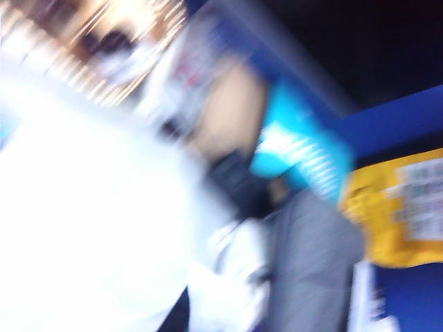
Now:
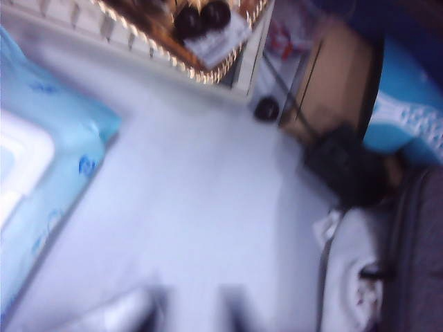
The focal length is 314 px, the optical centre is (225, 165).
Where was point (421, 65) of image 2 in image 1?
[301, 104]
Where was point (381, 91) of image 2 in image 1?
[269, 122]
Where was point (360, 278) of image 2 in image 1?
[246, 284]
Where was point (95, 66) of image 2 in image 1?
out of view
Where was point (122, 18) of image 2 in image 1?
[30, 21]
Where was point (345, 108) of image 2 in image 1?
[241, 134]
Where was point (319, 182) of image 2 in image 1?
[216, 199]
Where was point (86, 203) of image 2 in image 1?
out of view
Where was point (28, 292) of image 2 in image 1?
out of view
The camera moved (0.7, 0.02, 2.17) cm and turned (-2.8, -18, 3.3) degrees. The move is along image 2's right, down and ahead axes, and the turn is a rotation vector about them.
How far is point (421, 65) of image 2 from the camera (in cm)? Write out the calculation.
Match in image 1: (301, 104)
Lens distortion: small
Without the rotation = (301, 104) rotated by (2.8, 18, -3.3) degrees = (415, 70)
Shift in x = 415 − 421 = -6 px, too small to triangulate
Depth ≈ 43.0 cm
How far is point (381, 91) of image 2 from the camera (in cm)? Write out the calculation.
Match in image 1: (269, 122)
Lens distortion: small
Without the rotation = (269, 122) rotated by (2.8, 18, -3.3) degrees = (375, 95)
Shift in x = 375 − 381 = -6 px, too small to triangulate
Depth ≈ 38.5 cm
